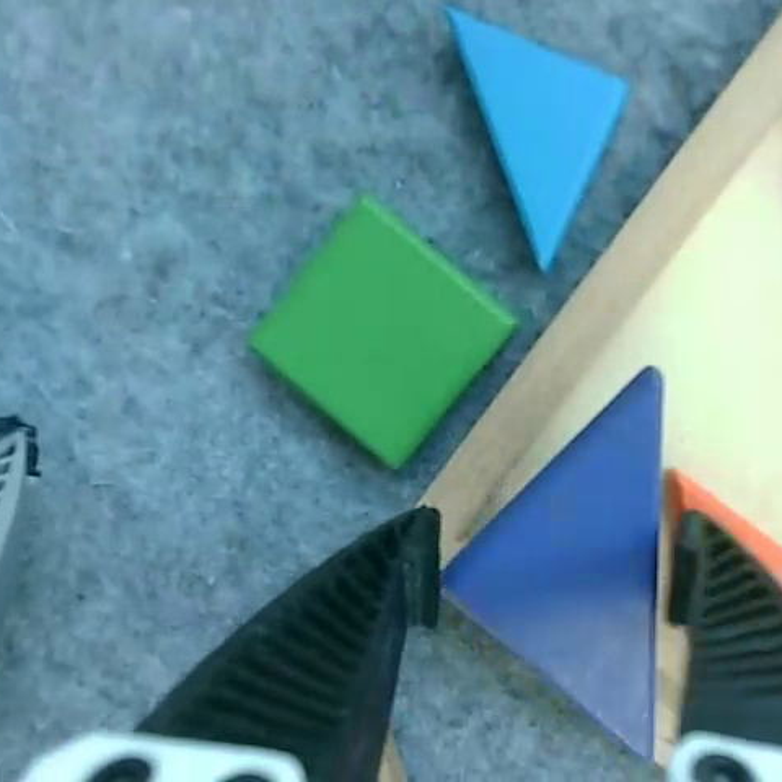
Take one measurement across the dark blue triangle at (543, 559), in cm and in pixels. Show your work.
True size ≈ 3.2 cm
Endpoints: (459, 556), (656, 563)
Size in pixels = √((656 - 459)² + (563 - 556)²) = 197 px
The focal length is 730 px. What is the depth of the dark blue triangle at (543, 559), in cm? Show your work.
Depth = focal length × true size / size in pixels = 730 × 3.2 / 197 = 11.9 cm
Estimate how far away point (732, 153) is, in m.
0.122
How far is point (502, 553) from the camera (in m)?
0.119
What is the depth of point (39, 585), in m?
0.148
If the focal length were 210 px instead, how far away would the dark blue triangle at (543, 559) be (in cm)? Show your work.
Depth = focal length × true size / size in pixels = 210 × 3.2 / 197 = 3.4 cm
